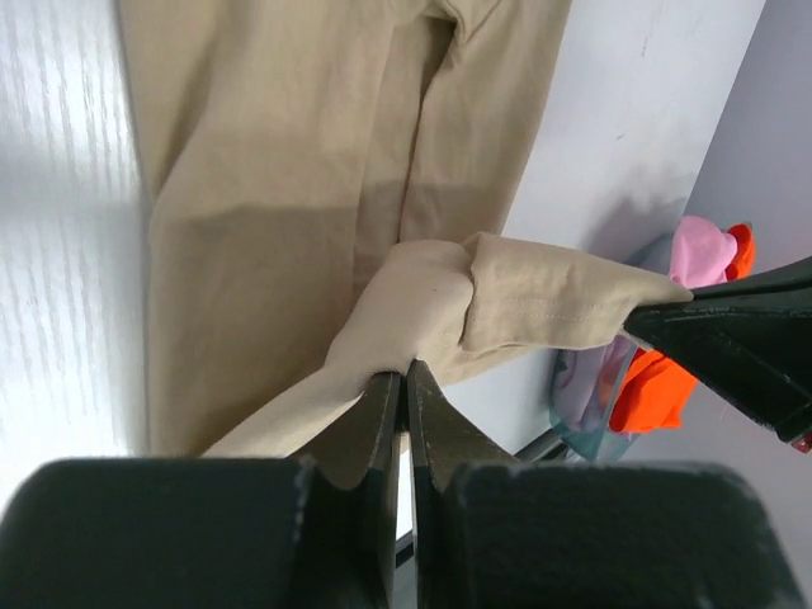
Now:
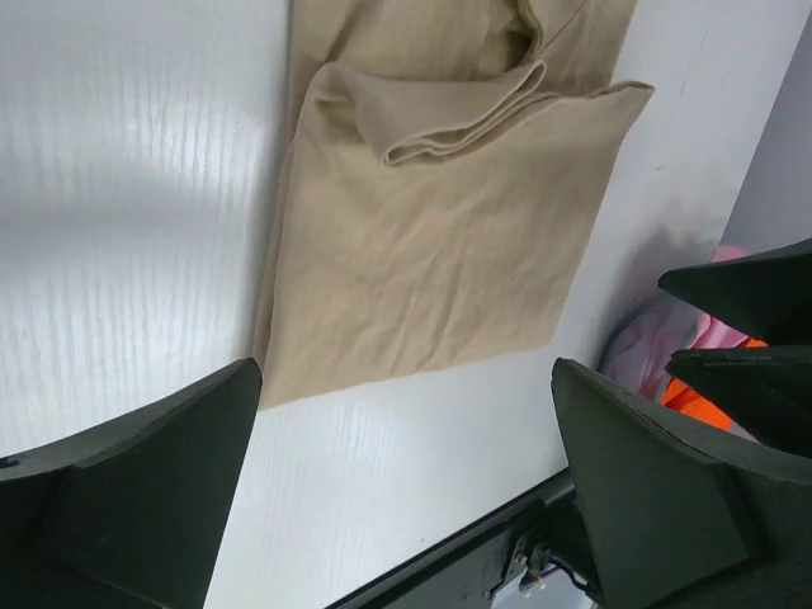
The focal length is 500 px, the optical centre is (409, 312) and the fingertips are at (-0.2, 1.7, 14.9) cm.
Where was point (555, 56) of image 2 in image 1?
[488, 42]
